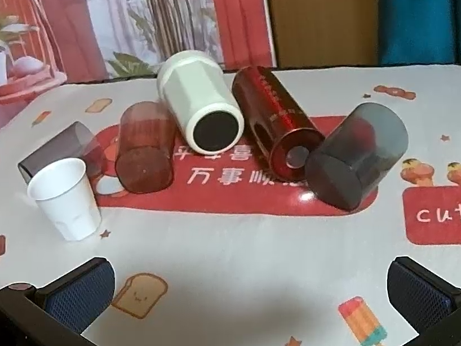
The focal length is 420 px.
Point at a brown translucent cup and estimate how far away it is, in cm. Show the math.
Pixel: (146, 132)
Endpoints: (117, 145), (173, 149)
Size in pixels = √((173 − 117)² + (149 − 145)²) = 56 px
Physical size ≈ 6.0 cm
Distance = focal length × physical size / size in pixels = 420 × 6.0 / 56 = 45.0 cm
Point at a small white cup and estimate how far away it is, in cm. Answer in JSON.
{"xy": [74, 195], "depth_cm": 37.7}
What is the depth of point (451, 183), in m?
0.399
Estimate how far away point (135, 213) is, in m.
0.432
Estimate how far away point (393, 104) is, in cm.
53.6
